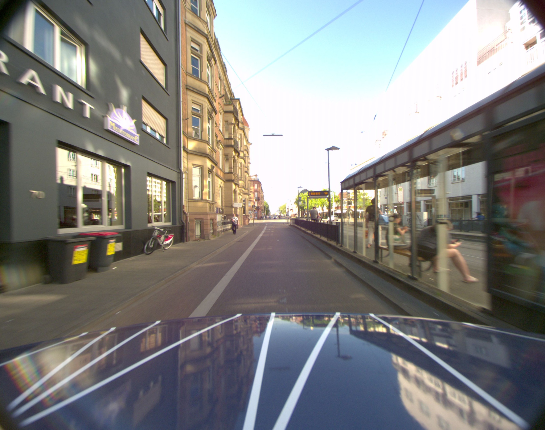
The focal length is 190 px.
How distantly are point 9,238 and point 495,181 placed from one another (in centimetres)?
787

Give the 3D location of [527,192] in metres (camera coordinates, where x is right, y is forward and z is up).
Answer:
(2.49, 1.88, 0.24)

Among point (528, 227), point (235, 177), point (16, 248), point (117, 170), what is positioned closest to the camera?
point (528, 227)

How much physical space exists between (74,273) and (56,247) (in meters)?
0.69

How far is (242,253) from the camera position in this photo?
8777mm

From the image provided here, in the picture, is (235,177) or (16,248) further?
(235,177)

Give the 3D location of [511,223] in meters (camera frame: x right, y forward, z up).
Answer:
(2.48, 2.00, -0.07)

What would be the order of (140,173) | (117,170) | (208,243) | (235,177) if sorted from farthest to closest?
(235,177) → (208,243) → (140,173) → (117,170)

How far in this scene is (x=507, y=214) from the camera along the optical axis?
2.03 m

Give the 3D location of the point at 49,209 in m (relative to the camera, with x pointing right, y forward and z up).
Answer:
(-5.21, 4.45, 0.18)

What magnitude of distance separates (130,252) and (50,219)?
110 inches

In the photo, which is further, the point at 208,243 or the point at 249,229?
the point at 249,229

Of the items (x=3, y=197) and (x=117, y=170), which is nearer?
(x=3, y=197)

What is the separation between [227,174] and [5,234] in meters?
18.4

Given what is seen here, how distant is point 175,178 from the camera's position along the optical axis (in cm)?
1034

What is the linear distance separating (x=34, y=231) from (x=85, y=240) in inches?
34.1

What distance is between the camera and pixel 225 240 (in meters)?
13.2

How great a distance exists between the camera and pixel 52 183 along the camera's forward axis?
179 inches

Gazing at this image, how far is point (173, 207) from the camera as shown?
1026 cm

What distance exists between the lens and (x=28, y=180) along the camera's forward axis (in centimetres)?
410

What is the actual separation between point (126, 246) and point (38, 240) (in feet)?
8.41

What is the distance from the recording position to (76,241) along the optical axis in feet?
16.0

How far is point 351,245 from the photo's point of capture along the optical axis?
788 centimetres
